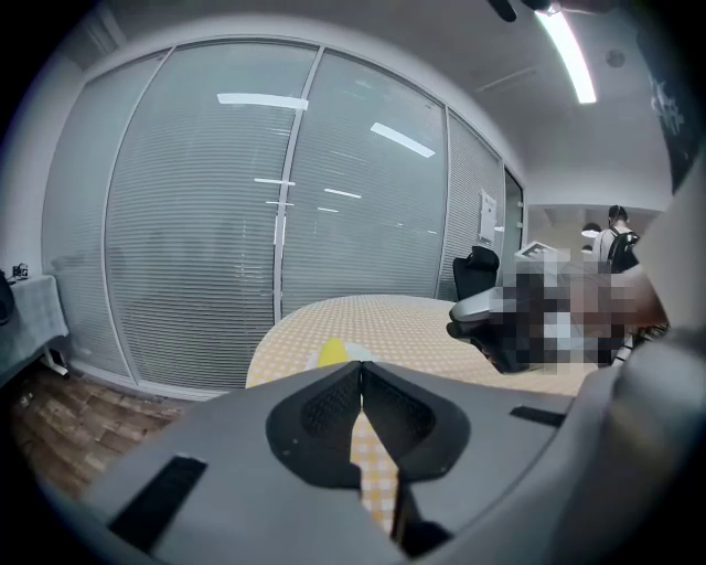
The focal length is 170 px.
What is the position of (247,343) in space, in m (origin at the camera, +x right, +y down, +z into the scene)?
(-0.556, 0.322, 0.764)

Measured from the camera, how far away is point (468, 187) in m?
1.12

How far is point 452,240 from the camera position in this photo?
1136mm

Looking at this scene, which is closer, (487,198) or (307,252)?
(307,252)

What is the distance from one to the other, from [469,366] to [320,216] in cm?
81.5

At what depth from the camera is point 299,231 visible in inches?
29.97

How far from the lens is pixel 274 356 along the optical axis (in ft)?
0.92

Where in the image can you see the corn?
(330, 354)

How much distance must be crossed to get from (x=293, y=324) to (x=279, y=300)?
41.4cm

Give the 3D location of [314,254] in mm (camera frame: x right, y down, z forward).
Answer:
(-191, -141, 810)

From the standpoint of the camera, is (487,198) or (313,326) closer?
(313,326)

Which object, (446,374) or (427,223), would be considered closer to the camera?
(446,374)

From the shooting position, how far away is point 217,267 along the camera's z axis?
64.8 centimetres

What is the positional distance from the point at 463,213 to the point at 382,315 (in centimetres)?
118.8

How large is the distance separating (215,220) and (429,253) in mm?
1244

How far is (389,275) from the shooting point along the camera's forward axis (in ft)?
3.25

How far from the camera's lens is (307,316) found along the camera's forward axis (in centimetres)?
49.0

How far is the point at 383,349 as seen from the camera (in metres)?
0.35
